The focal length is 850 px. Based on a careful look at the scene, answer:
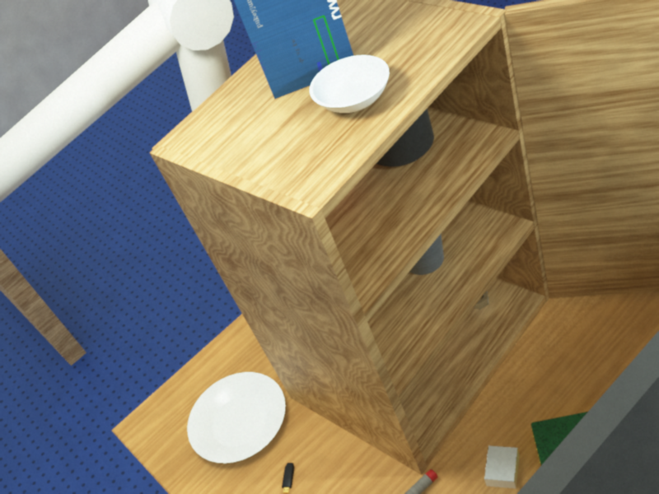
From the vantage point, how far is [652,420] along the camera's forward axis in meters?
0.582

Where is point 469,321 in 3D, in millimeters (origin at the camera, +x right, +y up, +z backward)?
(198, -106, -1200)

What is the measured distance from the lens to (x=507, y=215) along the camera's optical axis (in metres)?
1.106

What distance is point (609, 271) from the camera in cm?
114.1

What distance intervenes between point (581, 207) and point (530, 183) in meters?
0.076

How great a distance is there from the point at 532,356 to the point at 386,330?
0.782 ft

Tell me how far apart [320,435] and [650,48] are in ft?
2.103

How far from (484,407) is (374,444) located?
15.3cm

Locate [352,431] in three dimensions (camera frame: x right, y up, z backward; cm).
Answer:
(3.0, -24.6, -113.4)

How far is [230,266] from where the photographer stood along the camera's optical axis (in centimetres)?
97.6

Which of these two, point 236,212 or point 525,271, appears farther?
point 525,271

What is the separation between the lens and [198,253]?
112.12 inches

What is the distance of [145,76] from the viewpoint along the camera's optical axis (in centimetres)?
99.4

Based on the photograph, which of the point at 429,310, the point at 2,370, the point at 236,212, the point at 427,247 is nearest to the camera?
the point at 236,212

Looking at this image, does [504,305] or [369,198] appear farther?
[504,305]

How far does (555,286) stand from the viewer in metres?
1.180

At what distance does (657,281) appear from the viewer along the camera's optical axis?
1.143 meters
